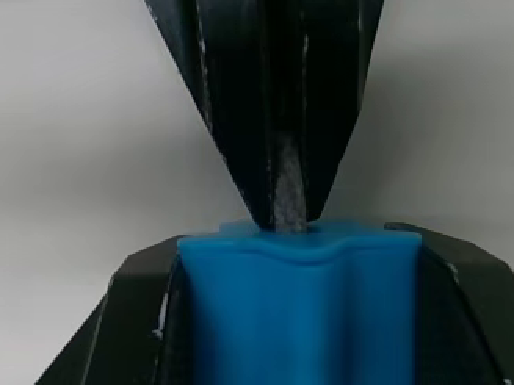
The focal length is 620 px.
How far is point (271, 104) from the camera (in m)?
0.082
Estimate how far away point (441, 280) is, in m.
0.074
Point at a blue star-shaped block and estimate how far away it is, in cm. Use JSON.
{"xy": [300, 337], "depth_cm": 7.6}
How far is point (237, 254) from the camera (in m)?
0.079
